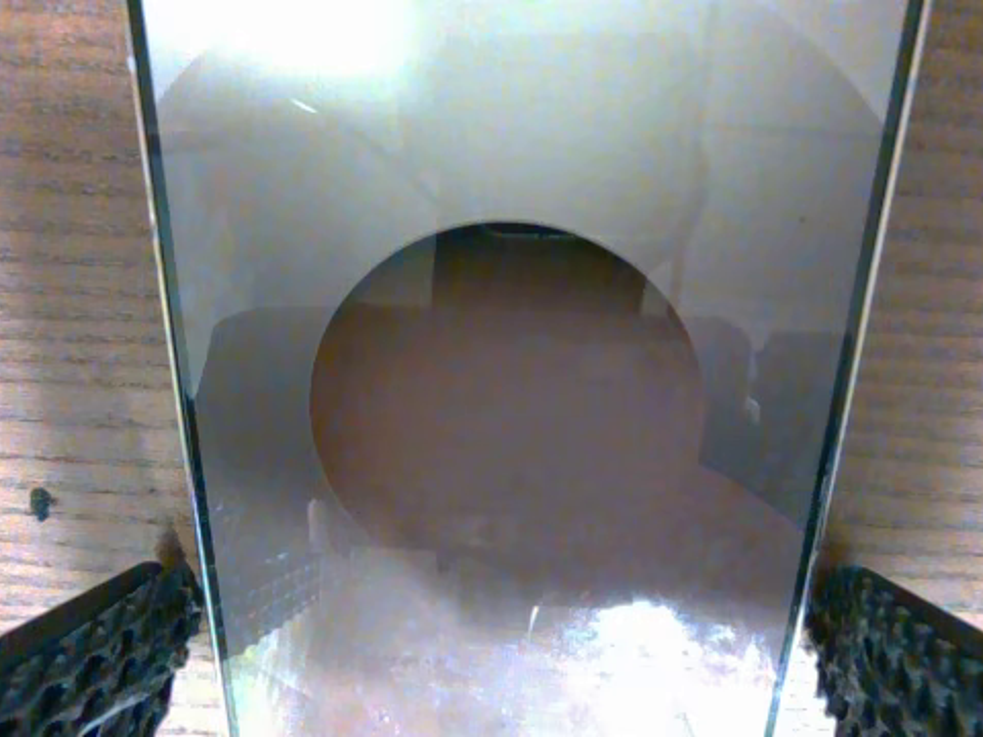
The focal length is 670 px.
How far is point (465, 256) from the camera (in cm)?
7.4
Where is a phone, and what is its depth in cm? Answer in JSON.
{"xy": [523, 205], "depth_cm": 7.2}
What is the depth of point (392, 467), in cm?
8.3
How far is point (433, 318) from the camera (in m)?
0.08
